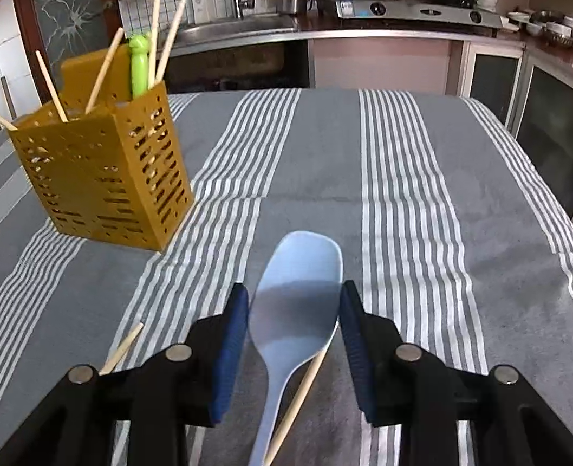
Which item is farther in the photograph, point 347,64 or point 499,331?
point 347,64

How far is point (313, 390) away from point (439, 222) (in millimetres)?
176

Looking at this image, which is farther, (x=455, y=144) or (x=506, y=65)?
(x=506, y=65)

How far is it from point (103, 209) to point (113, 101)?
0.103 metres

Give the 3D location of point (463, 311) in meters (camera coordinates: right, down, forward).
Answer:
(0.125, 0.058, 0.209)

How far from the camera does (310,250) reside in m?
0.140

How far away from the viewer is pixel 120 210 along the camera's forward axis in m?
0.255

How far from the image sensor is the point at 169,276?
0.259 meters

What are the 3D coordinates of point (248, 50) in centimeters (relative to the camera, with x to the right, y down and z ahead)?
(-12.8, -60.1, 98.2)

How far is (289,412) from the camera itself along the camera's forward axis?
172 millimetres

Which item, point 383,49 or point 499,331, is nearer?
point 499,331

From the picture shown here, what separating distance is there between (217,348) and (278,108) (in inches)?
16.67

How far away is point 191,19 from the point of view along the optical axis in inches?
49.24

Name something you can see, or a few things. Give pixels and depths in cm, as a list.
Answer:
- chopstick (291, 416): 17.1 cm
- holder (106, 173): 22.8 cm
- light blue rice spoon (291, 314): 12.2 cm

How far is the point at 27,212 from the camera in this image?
0.335 m

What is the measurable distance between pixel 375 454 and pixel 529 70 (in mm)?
1432

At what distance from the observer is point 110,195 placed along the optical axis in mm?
244

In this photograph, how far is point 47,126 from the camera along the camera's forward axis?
0.679 ft
